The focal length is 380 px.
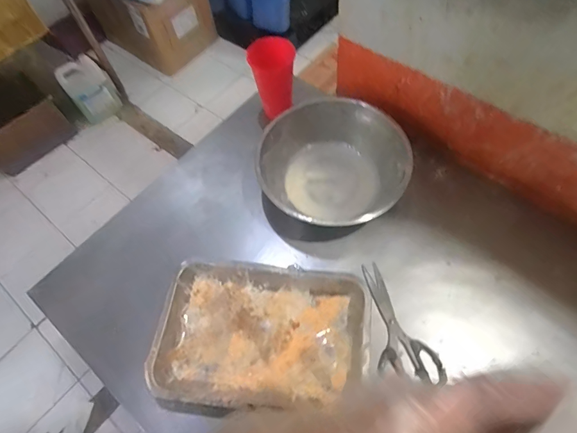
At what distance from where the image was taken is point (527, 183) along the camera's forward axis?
63.6 cm

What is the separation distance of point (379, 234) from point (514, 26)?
0.345 m

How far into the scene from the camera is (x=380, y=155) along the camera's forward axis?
2.157ft

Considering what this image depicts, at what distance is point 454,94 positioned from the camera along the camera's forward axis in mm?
603

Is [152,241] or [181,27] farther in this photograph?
[181,27]

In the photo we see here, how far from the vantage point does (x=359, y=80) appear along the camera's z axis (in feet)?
2.300

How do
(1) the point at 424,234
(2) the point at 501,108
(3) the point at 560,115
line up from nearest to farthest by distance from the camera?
1. (3) the point at 560,115
2. (2) the point at 501,108
3. (1) the point at 424,234

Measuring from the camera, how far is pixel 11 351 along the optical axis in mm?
1490

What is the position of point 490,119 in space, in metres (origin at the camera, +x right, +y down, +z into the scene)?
(0.317, -0.152, 0.593)

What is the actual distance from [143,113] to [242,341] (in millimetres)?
1783

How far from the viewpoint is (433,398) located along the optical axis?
186 mm

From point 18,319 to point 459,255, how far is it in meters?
1.678

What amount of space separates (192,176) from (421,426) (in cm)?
62.2

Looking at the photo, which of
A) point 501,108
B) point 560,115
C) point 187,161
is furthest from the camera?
point 187,161

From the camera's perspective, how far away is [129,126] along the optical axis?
1991 mm

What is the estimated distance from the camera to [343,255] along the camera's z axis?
631 mm

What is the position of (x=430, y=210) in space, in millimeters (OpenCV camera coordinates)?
(262, -11, 699)

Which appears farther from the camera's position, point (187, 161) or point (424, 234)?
point (187, 161)

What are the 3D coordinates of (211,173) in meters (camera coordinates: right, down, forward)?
(-0.149, -0.083, 0.730)

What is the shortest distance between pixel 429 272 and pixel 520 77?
0.314 m

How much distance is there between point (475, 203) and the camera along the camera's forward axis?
2.200ft

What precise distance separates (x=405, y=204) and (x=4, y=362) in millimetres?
1659

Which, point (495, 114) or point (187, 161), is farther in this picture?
point (187, 161)
